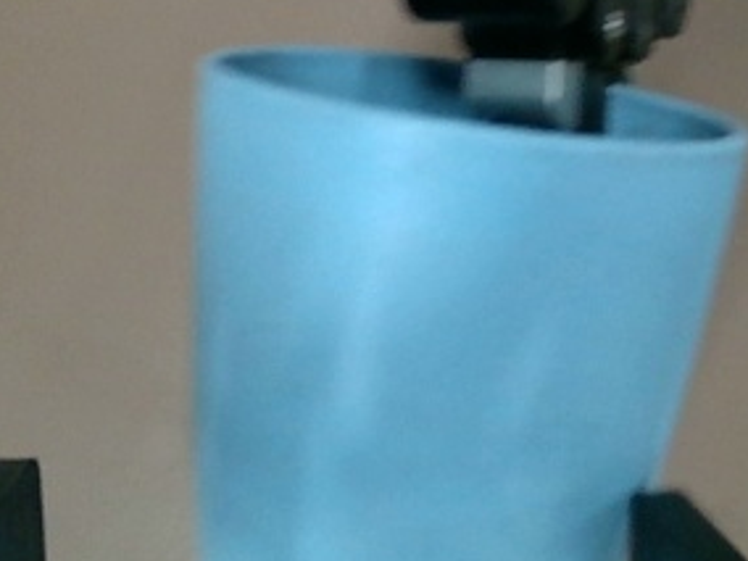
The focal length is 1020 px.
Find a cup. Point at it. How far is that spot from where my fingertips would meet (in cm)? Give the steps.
Where the fingertips would meet: pixel (341, 526), depth ≈ 16.4 cm
Cup: pixel (454, 306), depth ≈ 14.1 cm
Forward = object depth − fingertip depth = 14.1 − 16.4 = -2.3 cm
Right of the fingertips ≈ 1.7 cm
Down from the fingertips ≈ -3.9 cm
Total distance = √(forward² + right² + down²) = √((-2.3)² + 1.7² + (-3.9)²) = 4.8 cm
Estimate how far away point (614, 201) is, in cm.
14.0
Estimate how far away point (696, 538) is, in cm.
12.8
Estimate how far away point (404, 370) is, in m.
0.14
